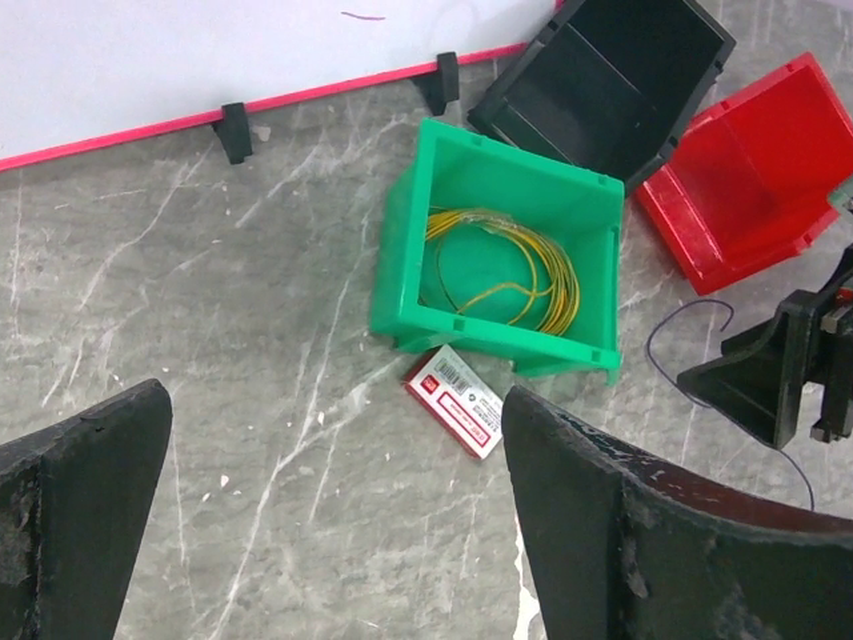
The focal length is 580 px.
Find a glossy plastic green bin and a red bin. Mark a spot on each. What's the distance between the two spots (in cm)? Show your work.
Glossy plastic green bin: at (469, 172), depth ≈ 35.8 cm
Red bin: at (772, 147), depth ≈ 50.1 cm
Gap across the image ≈ 30.2 cm
Depth gap = 50.1 − 35.8 = 14.3 cm
Straight-line distance = √(gap across the image² + depth gap²) = √(30.2² + 14.3²) = 33.4 cm
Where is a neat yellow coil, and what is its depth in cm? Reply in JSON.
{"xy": [533, 243], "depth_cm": 40.6}
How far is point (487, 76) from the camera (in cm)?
44.5
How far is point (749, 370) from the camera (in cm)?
35.6
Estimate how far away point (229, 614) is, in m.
0.315
